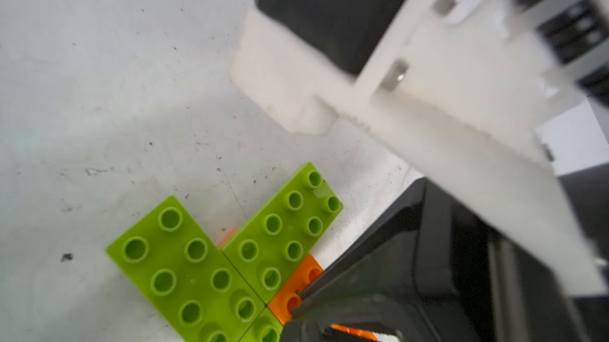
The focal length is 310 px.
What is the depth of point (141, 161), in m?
0.14
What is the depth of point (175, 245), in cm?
12.3
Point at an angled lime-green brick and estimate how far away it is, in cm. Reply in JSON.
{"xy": [172, 261], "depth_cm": 12.1}
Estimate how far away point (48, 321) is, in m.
0.12
